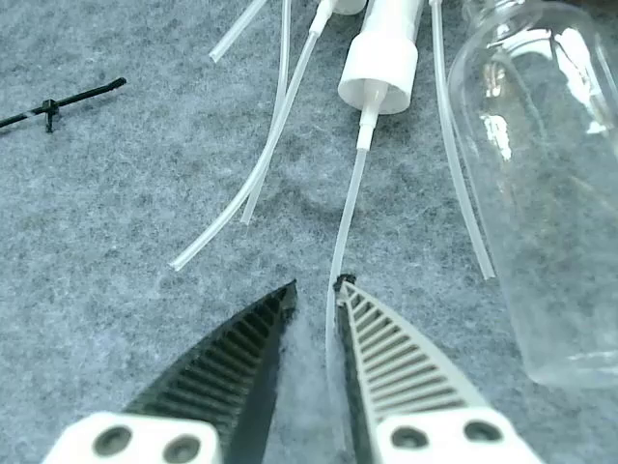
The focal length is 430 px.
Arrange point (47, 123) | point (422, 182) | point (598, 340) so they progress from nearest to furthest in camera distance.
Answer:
point (598, 340) < point (422, 182) < point (47, 123)

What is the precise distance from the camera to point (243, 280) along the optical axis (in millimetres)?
150

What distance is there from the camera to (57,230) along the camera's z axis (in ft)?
0.556

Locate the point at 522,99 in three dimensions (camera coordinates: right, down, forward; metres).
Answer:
(0.061, -0.038, 0.125)

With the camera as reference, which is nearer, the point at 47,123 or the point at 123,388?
the point at 123,388

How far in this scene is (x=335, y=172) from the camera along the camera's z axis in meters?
0.149

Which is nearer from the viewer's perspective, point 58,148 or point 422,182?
point 422,182

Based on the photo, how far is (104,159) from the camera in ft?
0.556

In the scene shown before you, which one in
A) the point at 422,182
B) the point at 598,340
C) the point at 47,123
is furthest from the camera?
the point at 47,123

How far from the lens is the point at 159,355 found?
6.02 inches

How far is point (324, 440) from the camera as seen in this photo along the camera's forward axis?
0.452 ft

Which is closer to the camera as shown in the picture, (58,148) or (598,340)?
(598,340)

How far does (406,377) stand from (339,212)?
0.211ft

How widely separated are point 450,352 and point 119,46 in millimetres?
169

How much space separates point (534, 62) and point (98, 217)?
155 mm

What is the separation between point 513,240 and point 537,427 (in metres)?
0.055

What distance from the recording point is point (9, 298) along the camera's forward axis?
170 millimetres

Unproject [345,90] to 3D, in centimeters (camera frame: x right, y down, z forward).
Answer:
(1.2, -4.5, 13.8)

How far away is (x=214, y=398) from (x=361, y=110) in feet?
0.341

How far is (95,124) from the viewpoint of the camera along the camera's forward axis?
0.567 feet

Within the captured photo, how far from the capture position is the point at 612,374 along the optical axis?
4.67 inches

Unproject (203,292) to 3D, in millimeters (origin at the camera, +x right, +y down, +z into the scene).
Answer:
(-37, 21, 153)

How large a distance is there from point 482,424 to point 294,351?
73 mm
